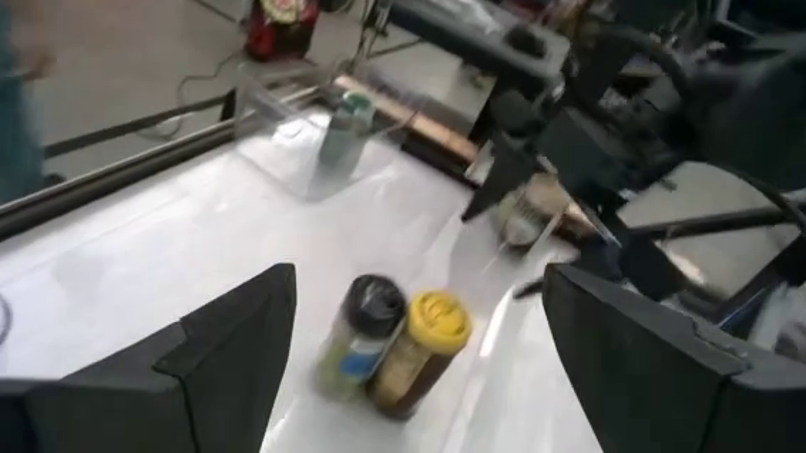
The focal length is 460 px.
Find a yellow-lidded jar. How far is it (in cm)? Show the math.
Position in the image: (430, 341)
Edges: (395, 341), (445, 368)
Size in the image = √((445 − 395)² + (368 − 341)²) = 57 px
Actual size ≈ 4.1 cm
Depth = focal length × actual size ÷ size in the image = 460 × 4.1 ÷ 57 = 33.1 cm
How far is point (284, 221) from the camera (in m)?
0.526
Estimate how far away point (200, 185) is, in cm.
52.4
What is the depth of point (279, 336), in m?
0.093
